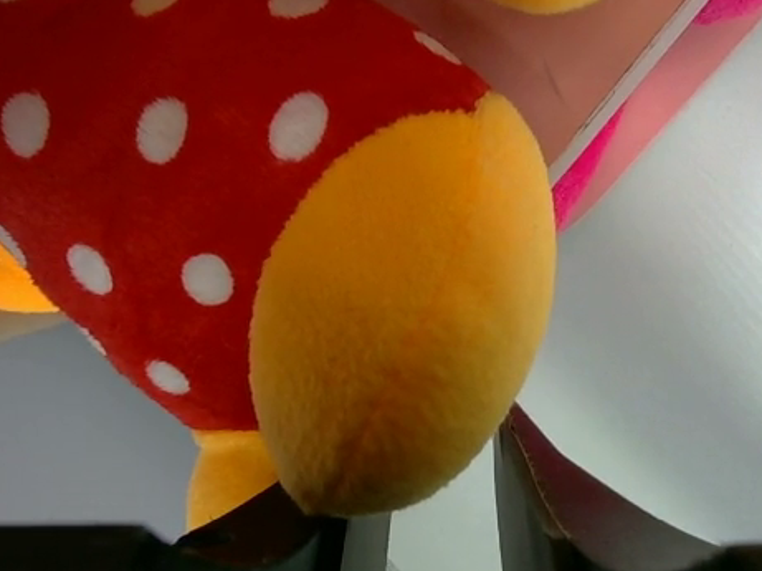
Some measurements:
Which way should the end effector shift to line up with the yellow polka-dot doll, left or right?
Left
